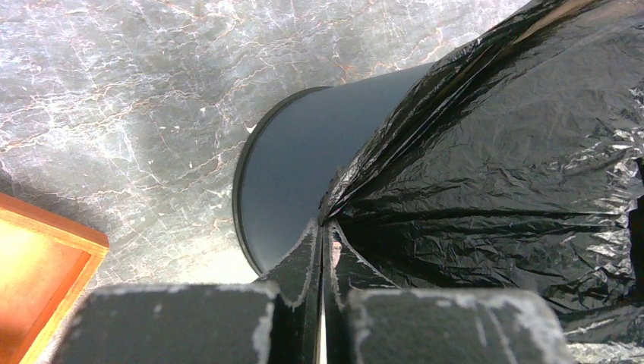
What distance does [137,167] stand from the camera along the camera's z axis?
250 mm

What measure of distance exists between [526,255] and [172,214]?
0.247m

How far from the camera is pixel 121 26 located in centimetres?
23.7

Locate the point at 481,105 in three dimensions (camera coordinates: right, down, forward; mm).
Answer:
(67, -33, 141)

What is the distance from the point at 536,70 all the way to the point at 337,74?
24.3cm

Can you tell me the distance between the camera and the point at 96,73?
0.231 m

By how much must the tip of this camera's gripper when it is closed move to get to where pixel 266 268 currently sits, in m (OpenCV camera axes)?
(-0.053, 0.059, 0.148)

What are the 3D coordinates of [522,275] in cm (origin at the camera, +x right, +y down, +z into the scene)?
(8.0, 3.8, 13.4)

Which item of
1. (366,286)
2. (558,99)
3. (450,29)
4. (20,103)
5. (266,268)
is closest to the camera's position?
(366,286)

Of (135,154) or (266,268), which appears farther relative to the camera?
(266,268)

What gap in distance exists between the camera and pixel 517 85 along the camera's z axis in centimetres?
13.7

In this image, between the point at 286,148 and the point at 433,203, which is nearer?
the point at 433,203

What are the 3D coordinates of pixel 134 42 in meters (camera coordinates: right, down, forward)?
(-0.144, -0.105, 0.243)

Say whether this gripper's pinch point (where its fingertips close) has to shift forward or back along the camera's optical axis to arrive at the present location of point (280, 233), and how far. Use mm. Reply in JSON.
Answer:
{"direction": "forward", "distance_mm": 108}

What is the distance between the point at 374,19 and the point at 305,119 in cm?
19.9

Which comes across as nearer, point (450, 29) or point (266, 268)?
point (266, 268)

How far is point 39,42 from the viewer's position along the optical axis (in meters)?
0.212

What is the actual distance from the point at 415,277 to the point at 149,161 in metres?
0.217

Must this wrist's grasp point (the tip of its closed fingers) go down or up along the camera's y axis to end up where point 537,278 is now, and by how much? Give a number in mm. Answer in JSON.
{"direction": "down", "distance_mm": 20}

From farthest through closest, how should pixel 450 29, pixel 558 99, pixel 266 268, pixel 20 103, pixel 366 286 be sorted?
pixel 450 29, pixel 266 268, pixel 20 103, pixel 558 99, pixel 366 286

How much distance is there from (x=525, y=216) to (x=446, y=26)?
412mm

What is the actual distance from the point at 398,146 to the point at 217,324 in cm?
11.9

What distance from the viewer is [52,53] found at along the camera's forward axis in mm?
216

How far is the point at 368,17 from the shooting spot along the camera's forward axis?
1.234 feet

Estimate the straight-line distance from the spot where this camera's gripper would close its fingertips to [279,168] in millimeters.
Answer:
119

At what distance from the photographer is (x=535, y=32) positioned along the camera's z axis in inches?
5.26

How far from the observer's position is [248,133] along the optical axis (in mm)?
301
